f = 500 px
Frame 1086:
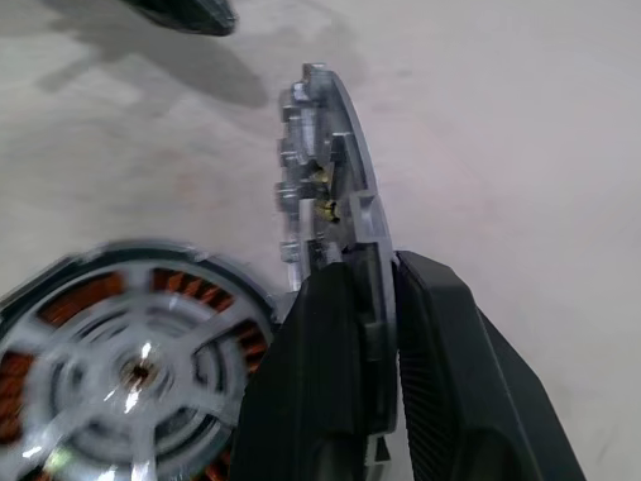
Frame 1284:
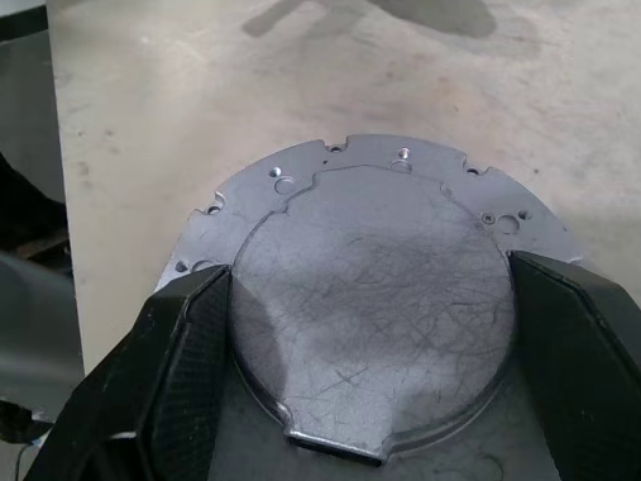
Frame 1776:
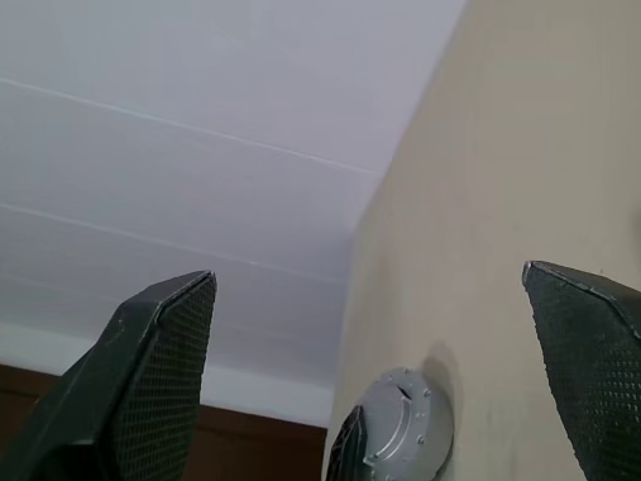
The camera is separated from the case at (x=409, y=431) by 0.311 m.
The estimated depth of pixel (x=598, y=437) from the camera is 0.076 m.
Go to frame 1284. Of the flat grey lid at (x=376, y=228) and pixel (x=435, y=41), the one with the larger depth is pixel (x=435, y=41).
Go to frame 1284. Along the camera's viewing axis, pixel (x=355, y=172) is 0.113 m out.
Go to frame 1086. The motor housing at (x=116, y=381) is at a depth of 0.116 m.
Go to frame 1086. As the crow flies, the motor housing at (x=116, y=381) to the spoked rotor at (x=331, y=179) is 0.069 m.
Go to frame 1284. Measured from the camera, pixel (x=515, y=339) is 0.093 m away.
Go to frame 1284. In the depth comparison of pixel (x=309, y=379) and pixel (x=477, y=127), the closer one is pixel (x=309, y=379).
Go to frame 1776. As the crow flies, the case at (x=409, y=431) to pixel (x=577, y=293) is 0.254 m.
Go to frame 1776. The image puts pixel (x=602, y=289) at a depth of 0.078 m.
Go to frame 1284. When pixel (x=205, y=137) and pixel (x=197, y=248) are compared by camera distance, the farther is pixel (x=205, y=137).
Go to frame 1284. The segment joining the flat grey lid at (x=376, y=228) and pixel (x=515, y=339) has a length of 0.035 m.
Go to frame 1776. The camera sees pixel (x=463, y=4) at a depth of 0.553 m.
